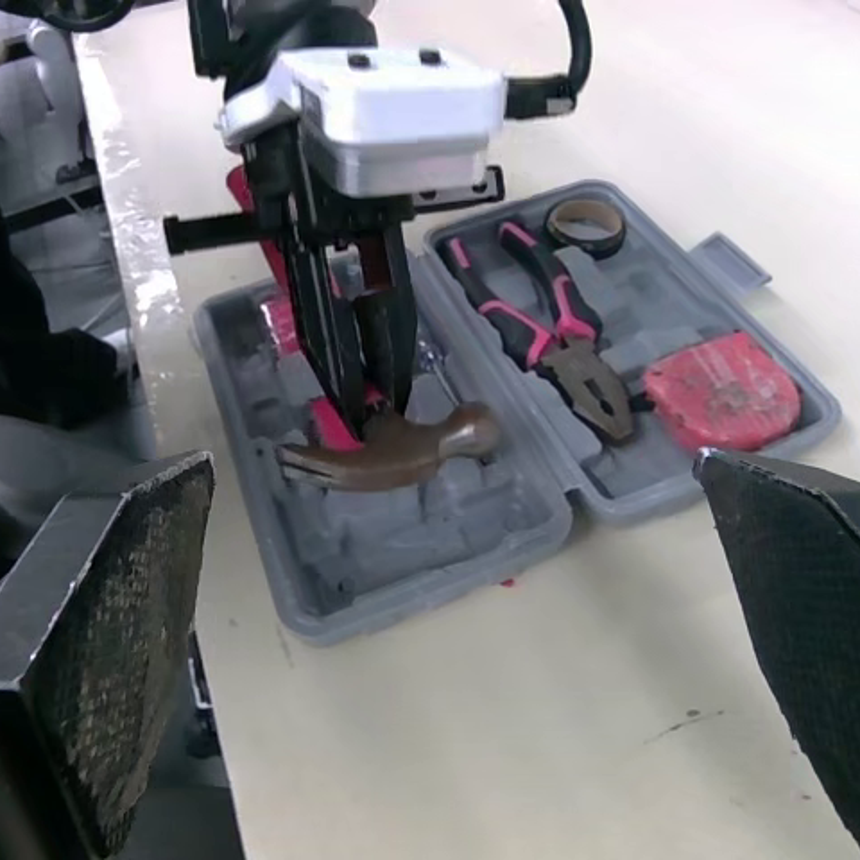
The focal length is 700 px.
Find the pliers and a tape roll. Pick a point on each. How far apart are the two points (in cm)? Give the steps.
Pliers: pixel (547, 337), depth ≈ 32.3 cm
Tape roll: pixel (590, 223), depth ≈ 37.8 cm
Difference in the image plane ≈ 7.9 cm
Depth difference = 37.8 − 32.3 = 5.5 cm
Straight-line distance = √(difference in the image plane² + depth difference²) = √(7.9² + 5.5²) = 9.6 cm
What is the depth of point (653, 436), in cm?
29.4
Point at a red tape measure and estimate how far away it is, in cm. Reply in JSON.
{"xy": [730, 391], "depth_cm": 29.0}
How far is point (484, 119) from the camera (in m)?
0.17
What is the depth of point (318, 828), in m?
0.23
